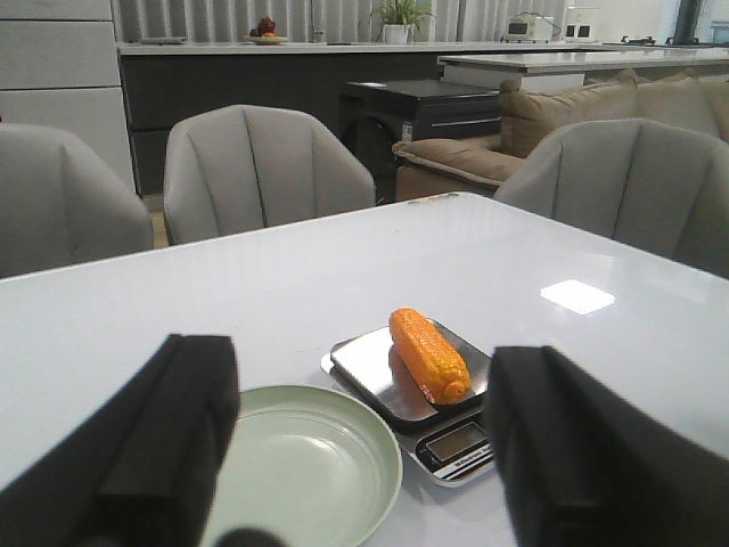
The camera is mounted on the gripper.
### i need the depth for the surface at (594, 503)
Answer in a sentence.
The surface at (594, 503) appears at a camera distance of 7.4 centimetres.

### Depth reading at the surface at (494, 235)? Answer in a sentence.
The surface at (494, 235) is at a depth of 99.0 centimetres.

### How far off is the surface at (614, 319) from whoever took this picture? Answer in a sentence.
The surface at (614, 319) appears at a camera distance of 71.8 centimetres.

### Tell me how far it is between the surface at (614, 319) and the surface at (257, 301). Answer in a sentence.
The actual distance between the surface at (614, 319) and the surface at (257, 301) is close to 46.2 centimetres.

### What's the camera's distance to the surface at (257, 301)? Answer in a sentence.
The surface at (257, 301) has a depth from the camera of 74.4 centimetres.

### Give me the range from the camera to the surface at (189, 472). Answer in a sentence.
Measured from the camera, the surface at (189, 472) is 8.2 centimetres away.

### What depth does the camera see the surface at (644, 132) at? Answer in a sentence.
The depth at the surface at (644, 132) is 119.2 centimetres.

